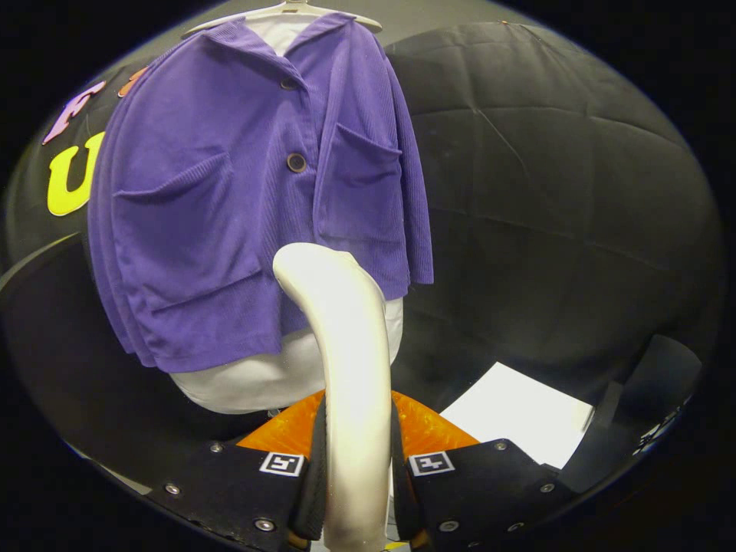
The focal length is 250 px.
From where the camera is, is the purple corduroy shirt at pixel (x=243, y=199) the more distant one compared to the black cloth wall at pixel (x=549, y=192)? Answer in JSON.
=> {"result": false}
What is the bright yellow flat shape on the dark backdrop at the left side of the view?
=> It is a cut-out of the letter U.
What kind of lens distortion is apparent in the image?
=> Strong fisheye distortion
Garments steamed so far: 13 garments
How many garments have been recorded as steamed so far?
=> 13 garments
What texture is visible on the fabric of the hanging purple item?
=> The fabric has fine vertical ribs resembling corduroy.
